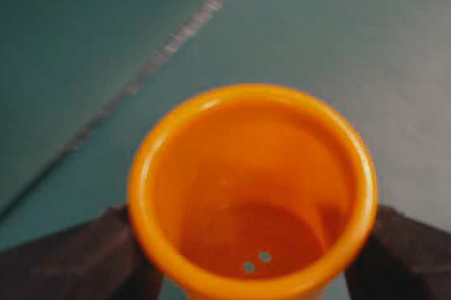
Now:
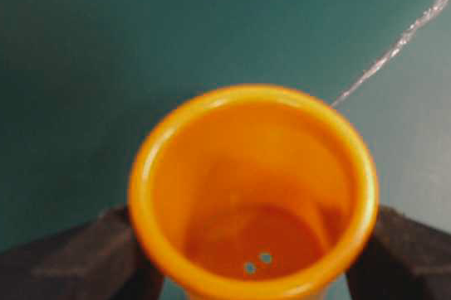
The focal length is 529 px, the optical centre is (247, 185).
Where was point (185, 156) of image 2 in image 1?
moved
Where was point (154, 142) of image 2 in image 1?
moved
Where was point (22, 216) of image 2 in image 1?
out of view
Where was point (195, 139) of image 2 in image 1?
moved
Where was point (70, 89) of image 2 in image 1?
out of view
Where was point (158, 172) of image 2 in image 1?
moved
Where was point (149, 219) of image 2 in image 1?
moved
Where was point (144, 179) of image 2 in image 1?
moved
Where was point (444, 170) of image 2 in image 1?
hidden
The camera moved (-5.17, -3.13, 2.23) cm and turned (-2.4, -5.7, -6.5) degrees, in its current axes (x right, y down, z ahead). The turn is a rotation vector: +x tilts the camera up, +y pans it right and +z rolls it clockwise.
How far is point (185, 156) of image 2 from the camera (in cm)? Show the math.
Same point in image 1: it moved, so can't triangulate
Estimated depth ≈ 13.2 cm
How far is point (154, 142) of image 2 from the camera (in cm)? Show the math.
Same point in image 1: it moved, so can't triangulate
Estimated depth ≈ 12.1 cm
